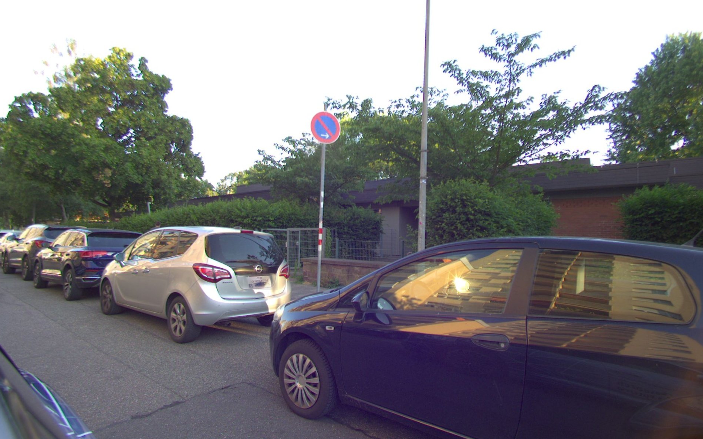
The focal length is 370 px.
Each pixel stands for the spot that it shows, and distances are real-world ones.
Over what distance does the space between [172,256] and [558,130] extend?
10471 mm

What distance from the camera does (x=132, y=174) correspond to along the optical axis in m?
19.9

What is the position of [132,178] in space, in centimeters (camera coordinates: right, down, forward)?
(-1179, -216, 1972)

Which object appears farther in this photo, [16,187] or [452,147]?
[16,187]

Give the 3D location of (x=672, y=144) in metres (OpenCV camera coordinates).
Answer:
(33.28, -7.56, 38.66)

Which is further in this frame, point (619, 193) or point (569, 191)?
point (569, 191)

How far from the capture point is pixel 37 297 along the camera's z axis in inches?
323

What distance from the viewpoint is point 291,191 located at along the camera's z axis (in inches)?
626

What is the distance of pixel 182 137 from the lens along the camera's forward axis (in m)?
23.5

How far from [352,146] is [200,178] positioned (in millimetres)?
20394

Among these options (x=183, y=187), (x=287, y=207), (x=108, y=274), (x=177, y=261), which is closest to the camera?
(x=177, y=261)

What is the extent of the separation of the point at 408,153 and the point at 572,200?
324 inches

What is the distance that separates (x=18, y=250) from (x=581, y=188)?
66.2 ft

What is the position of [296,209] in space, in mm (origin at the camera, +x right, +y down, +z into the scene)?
(-2084, -365, 13801)

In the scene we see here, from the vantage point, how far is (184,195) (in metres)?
24.6

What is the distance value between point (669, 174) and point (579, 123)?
5713 millimetres

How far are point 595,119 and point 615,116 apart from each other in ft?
1.48

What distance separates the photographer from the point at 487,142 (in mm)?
10772

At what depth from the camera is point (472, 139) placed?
32.8 feet

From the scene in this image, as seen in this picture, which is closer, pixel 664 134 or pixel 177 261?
pixel 177 261

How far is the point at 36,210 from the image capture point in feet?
108

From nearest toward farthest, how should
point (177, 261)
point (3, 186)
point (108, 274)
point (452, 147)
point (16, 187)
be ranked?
point (177, 261) → point (108, 274) → point (452, 147) → point (16, 187) → point (3, 186)

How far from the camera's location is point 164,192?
21.6 metres
